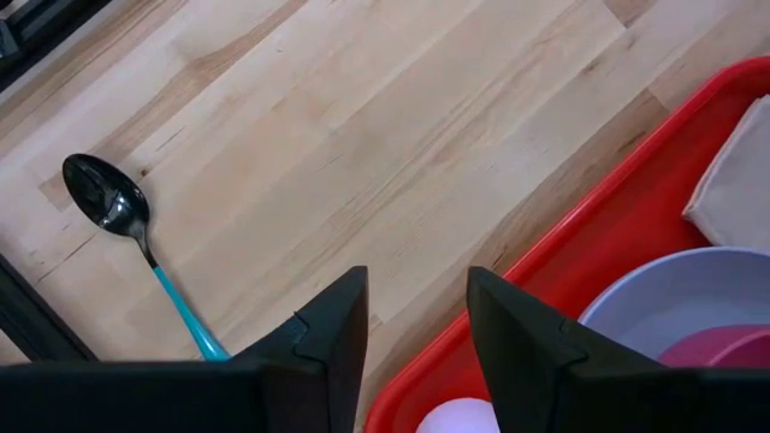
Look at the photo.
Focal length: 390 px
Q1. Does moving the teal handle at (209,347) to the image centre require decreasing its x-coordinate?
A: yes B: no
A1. B

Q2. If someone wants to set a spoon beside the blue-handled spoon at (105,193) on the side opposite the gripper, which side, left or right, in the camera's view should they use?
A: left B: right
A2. A

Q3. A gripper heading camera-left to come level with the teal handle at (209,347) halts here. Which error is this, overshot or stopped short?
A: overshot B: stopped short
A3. B

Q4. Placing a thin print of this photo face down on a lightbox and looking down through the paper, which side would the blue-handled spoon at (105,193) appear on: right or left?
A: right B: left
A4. A

